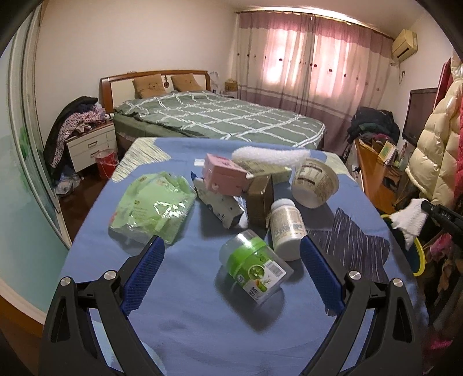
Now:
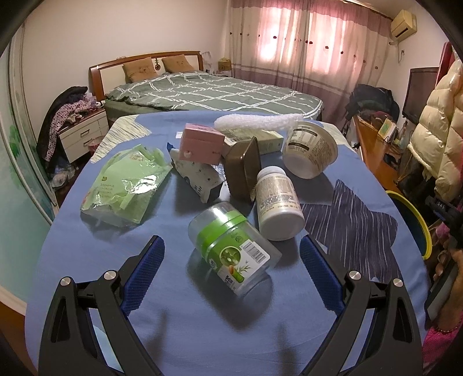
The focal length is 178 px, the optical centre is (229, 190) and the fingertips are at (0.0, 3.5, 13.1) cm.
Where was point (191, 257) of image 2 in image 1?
[218, 273]
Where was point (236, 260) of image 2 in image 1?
[261, 275]
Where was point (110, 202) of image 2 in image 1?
[144, 224]
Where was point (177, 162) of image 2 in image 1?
[200, 190]
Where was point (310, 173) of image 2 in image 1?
[315, 203]
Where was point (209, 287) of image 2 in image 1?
[234, 297]
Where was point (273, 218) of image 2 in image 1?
[286, 243]
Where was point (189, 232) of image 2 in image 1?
[220, 254]
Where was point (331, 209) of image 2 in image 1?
[331, 234]
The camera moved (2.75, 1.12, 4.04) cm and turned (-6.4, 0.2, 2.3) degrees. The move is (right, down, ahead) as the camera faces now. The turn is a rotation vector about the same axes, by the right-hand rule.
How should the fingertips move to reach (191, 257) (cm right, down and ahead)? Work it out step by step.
Match in image 1: (218, 273)
Lens distortion: small
With the camera's turn undone = (218, 273) rotated by (6.4, -0.2, -2.3) degrees = (221, 250)
Disparity in x = 221 - 191 = 30 px
Pixels from centre = 221 - 229 = -8 px
Depth = (focal length · move right - pixels from centre · move ahead) / disparity = (178 · 2.75 - (-8) · 4.04) / 30 = (489.5 - (-32.32)) / 30 = 521.82 / 30 = 17.4 cm
Right of the camera ≈ -4.0 cm
Down from the camera ≈ 7.0 cm
From the fingertips = (right, down, depth) - fingertips = (-4.0, 7.0, 17.4) - (0.0, 3.5, 13.1) = (-4.0, 3.5, 4.3) cm
Is that point where the fingertips would close? no
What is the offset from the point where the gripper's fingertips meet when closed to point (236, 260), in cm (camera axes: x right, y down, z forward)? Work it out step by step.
Match in image 1: (261, 275)
Lens distortion: too large to triangulate
Depth ≈ 12.2 cm
Right of the camera ≈ 0.5 cm
Down from the camera ≈ 5.0 cm
From the fingertips = (right, down, depth) - fingertips = (0.5, 5.0, 12.2) - (0.0, 3.5, 13.1) = (0.5, 1.5, -0.9) cm
Is that point where the fingertips would close? maybe
